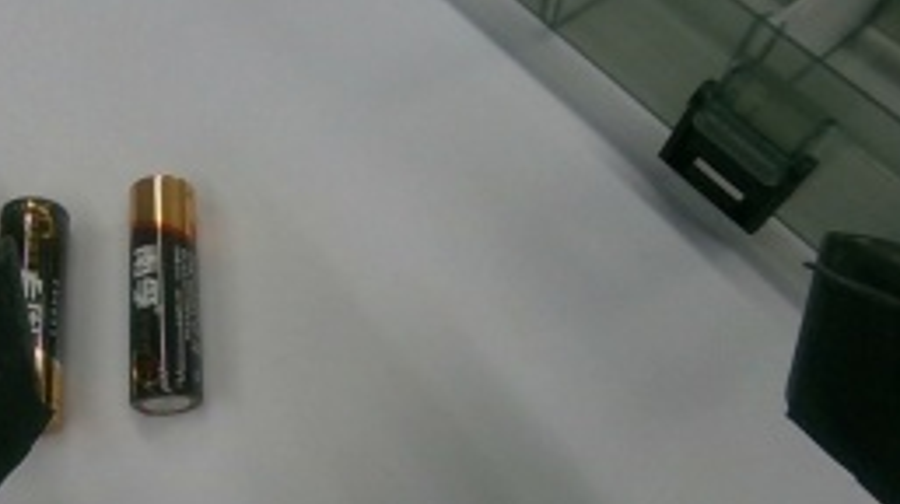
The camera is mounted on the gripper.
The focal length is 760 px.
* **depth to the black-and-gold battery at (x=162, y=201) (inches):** 6.3
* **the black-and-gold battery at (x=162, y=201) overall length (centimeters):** 5.0
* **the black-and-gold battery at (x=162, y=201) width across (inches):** 0.5
